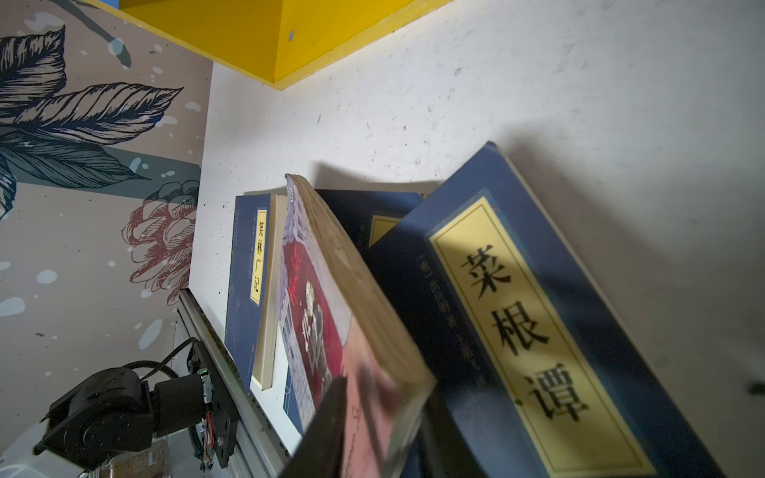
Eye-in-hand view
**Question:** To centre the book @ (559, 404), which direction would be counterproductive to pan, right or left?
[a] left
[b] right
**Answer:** a

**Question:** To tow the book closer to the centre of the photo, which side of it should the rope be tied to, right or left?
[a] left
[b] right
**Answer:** a

